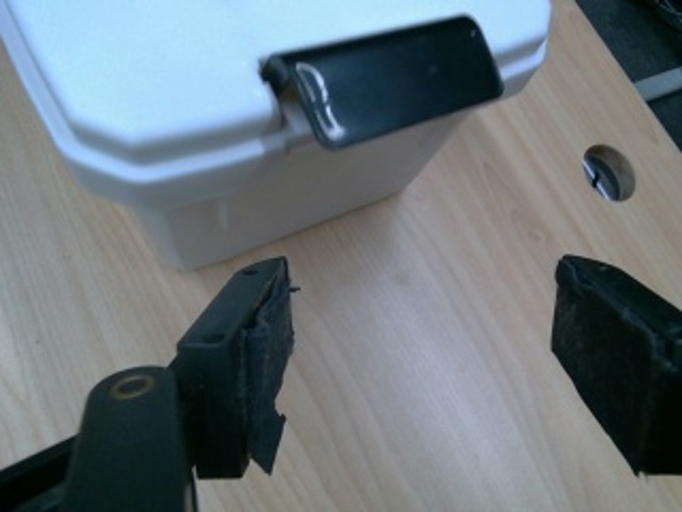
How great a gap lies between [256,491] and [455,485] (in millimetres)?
107

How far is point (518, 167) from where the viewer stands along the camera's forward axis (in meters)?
0.328

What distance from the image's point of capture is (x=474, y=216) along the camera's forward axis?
307 mm

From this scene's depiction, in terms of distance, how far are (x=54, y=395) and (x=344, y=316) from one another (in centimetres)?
14.4

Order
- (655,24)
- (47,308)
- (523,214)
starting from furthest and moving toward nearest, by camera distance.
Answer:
(655,24) > (523,214) > (47,308)

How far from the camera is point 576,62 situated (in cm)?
37.7

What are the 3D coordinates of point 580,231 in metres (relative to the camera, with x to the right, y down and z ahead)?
(0.176, -0.018, 0.325)

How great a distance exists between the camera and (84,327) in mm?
237

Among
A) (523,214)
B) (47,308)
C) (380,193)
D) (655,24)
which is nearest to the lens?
(47,308)

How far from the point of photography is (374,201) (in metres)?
0.287

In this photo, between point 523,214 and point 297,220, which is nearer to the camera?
point 297,220

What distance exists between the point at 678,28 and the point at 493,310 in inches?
68.59

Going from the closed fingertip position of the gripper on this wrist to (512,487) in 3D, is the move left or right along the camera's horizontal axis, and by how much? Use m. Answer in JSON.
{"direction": "right", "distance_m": 0.080}

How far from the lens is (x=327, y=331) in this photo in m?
0.262

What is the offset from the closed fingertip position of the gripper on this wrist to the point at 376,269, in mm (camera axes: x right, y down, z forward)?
(3, 2, 169)

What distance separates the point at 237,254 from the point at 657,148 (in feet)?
1.168

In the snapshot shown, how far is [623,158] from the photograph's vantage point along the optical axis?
1.173 ft

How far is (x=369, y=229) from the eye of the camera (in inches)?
11.29

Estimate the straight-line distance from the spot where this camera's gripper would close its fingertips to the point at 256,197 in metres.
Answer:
0.106

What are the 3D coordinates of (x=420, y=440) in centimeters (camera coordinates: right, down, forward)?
(4.5, 10.3, 25.6)

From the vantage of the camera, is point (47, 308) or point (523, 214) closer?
point (47, 308)

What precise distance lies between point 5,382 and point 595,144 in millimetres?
407

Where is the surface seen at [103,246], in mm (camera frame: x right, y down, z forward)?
(-121, -5, 250)

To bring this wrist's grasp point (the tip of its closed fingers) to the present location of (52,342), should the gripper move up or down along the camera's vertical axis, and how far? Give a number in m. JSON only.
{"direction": "down", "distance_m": 0.035}

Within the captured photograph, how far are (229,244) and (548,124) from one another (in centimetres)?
26.2

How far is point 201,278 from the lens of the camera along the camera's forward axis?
255 mm

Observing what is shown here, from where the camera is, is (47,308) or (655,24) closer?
(47,308)
